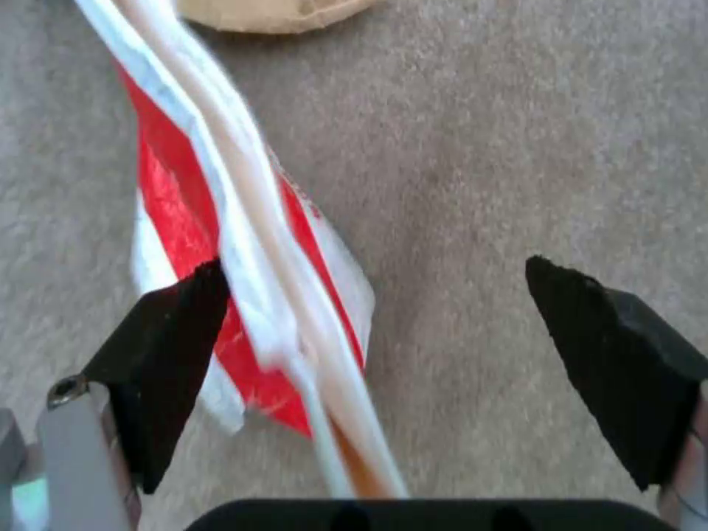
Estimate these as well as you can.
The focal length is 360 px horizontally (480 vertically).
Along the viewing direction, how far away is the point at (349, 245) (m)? approximately 0.171 metres
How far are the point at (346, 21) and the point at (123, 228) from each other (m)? approximately 0.125 metres
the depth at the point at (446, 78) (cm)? approximately 17.5 centimetres
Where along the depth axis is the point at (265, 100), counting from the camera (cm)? approximately 16.7 centimetres
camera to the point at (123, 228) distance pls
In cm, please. approximately 16.1 centimetres
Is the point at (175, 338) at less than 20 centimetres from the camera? yes
